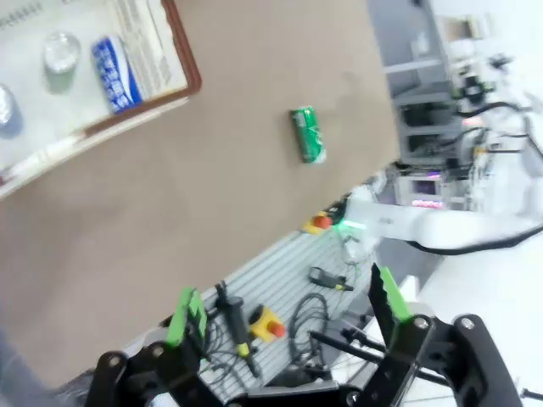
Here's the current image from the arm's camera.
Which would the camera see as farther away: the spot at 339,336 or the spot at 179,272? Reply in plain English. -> I think the spot at 339,336.
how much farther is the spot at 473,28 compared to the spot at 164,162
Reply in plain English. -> Around 1536 millimetres deeper.
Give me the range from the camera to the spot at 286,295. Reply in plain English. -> Estimated at 931 millimetres.
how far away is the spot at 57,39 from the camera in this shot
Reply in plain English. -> 349 millimetres, roughly.
